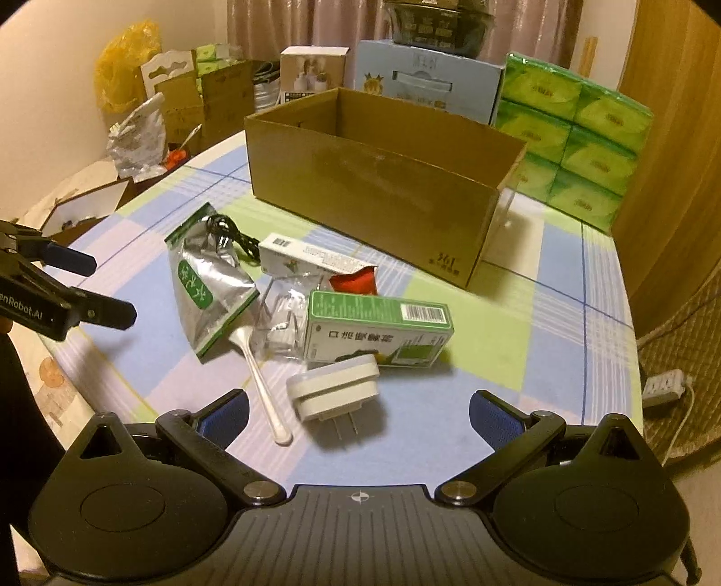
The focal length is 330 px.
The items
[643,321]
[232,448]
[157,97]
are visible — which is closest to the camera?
[232,448]

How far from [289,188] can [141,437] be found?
15.62 inches

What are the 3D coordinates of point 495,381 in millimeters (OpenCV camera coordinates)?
(126, 64, 292)

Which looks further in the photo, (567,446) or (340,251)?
(340,251)

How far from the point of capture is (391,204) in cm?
34.6

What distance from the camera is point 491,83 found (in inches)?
17.36

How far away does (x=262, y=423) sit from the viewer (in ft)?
0.826

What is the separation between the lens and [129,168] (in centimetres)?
94.7

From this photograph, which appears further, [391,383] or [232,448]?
[391,383]

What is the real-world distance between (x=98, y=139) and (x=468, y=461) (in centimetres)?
193.6

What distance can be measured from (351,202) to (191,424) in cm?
33.1

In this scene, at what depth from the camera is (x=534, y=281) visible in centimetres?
39.0

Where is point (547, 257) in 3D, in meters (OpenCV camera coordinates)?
(0.268, -0.079, 0.425)

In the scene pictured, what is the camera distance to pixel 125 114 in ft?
3.639

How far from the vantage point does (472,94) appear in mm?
472

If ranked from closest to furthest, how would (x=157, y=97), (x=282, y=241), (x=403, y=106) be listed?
1. (x=282, y=241)
2. (x=403, y=106)
3. (x=157, y=97)

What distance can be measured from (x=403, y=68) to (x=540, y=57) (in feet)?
3.467

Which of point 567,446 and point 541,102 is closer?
point 567,446

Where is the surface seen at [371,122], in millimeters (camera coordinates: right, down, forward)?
(19, -317, 501)

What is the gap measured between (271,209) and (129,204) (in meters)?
0.265

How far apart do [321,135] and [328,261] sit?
0.144m

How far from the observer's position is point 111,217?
42.7 centimetres

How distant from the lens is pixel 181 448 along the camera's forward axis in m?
0.069
